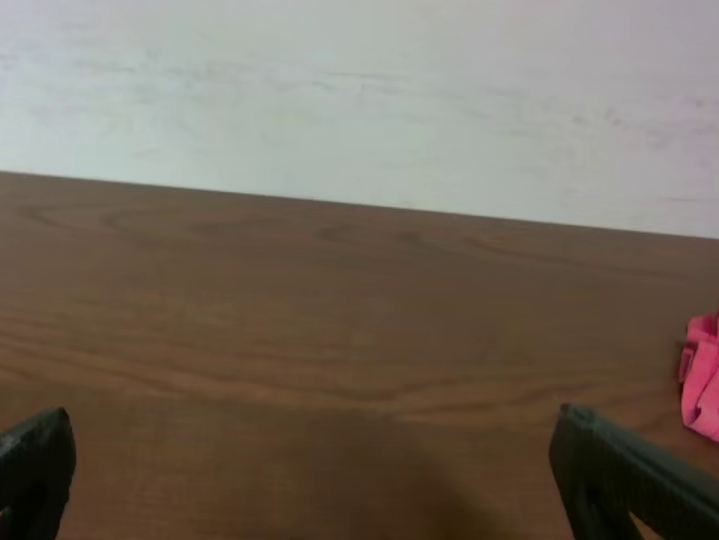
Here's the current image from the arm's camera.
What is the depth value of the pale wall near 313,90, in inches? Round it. About 21 inches
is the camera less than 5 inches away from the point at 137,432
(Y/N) N
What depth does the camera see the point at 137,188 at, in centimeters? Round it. About 58 centimeters
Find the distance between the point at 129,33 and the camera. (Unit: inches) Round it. About 19 inches
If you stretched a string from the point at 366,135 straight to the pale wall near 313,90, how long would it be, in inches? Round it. About 3 inches
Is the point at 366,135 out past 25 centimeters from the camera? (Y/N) Y
